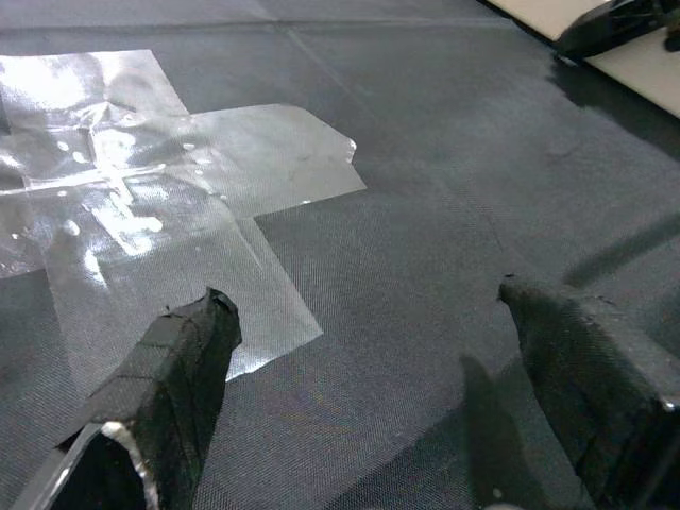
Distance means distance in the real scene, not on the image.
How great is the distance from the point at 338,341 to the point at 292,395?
0.074 feet

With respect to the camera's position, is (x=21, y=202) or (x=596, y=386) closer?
(x=596, y=386)

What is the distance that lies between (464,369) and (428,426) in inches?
0.96

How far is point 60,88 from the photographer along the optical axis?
0.591 feet

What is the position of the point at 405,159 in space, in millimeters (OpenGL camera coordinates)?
(30, 44, -205)

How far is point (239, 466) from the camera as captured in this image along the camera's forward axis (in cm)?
10.5

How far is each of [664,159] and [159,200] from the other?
292mm

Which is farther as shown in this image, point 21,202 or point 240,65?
point 240,65

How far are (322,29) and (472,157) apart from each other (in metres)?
0.14

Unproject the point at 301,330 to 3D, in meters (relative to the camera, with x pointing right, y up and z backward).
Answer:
(-0.012, -0.024, -0.134)

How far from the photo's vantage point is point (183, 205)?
15.6 centimetres

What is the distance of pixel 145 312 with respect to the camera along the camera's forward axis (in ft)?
0.42

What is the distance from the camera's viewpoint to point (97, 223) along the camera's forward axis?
0.14m

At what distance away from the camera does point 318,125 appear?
20.6cm

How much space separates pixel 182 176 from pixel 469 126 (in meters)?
0.16

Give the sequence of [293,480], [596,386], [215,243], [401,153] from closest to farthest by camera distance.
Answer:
[596,386]
[293,480]
[215,243]
[401,153]

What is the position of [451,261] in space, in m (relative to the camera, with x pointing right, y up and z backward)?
(0.043, -0.003, -0.169)

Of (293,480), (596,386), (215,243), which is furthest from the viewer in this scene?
(215,243)

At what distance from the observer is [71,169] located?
155 millimetres

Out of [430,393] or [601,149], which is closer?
[430,393]

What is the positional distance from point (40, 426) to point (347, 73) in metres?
0.22

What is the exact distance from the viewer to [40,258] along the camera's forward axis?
0.427ft

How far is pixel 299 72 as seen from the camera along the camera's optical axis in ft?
0.77
